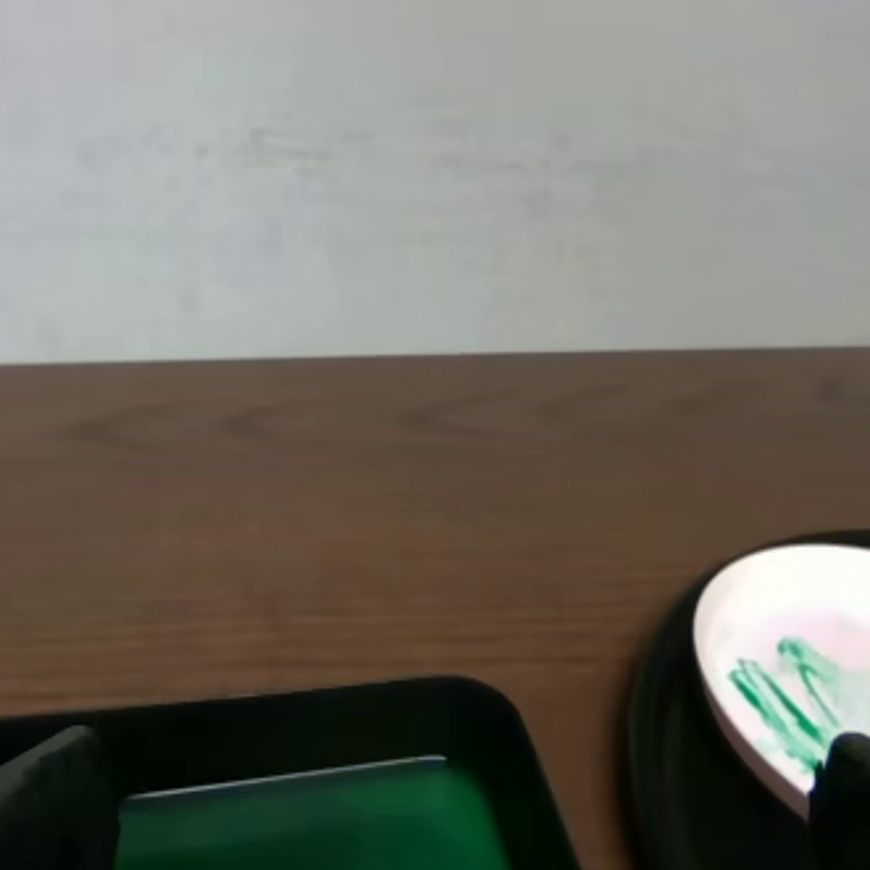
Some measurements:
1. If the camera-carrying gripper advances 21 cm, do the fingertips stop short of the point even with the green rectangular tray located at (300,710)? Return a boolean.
False
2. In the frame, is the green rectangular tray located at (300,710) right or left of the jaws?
Left
